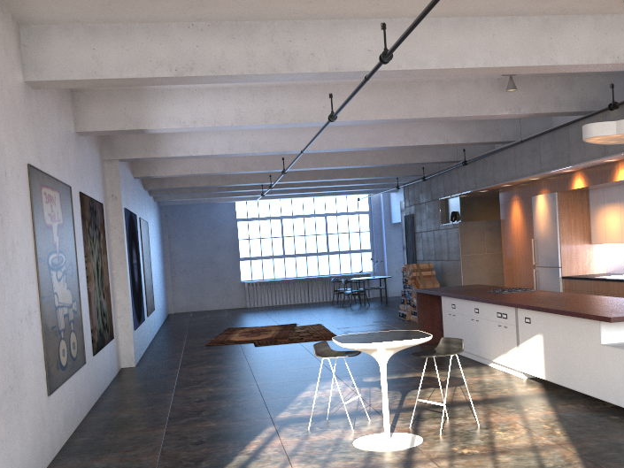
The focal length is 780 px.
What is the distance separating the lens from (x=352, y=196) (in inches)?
1068

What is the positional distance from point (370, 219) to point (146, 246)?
10943 millimetres

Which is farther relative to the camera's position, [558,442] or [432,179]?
[432,179]

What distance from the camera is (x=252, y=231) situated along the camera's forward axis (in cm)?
2663

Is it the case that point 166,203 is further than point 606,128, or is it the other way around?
point 166,203

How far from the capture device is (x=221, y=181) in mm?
19071

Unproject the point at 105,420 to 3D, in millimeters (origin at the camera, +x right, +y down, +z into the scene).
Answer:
(-2313, 2096, 8740)

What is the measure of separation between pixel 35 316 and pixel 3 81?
2.00 meters

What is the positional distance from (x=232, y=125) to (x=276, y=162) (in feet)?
19.3

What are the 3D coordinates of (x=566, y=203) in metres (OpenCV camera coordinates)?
(4.21, -0.50, 12.89)

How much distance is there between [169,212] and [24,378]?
790 inches

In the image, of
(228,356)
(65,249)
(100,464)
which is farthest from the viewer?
(228,356)

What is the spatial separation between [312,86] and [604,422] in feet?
19.3

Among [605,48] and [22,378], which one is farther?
[605,48]

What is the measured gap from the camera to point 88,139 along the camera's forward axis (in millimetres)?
11402

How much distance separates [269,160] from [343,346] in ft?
33.4

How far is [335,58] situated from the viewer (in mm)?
7774

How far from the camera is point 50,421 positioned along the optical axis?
7177mm

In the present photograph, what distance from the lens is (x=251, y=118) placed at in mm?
10573

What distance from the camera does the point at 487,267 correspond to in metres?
16.5

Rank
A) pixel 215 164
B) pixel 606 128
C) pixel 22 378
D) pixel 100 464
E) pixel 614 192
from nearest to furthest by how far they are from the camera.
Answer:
pixel 22 378
pixel 100 464
pixel 606 128
pixel 614 192
pixel 215 164

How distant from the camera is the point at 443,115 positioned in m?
10.9

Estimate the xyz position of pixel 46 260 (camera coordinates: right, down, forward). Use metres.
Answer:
(-2.55, 0.26, 7.62)
